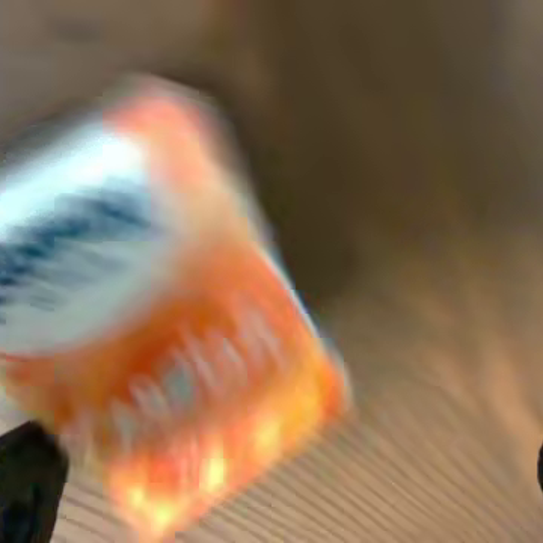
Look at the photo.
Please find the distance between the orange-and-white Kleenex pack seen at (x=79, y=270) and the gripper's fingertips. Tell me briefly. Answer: The orange-and-white Kleenex pack seen at (x=79, y=270) is located 2.0 inches from the end effector's fingertips.
